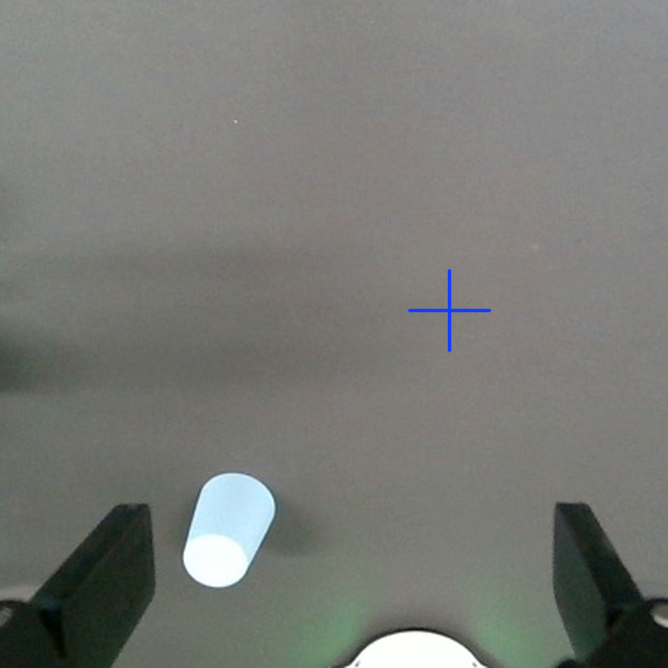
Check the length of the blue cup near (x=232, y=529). Approximately 10.5 centimeters.
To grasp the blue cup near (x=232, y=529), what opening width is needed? Approximately 7.0 centimeters.
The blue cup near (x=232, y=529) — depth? Approximately 60.8 centimeters.
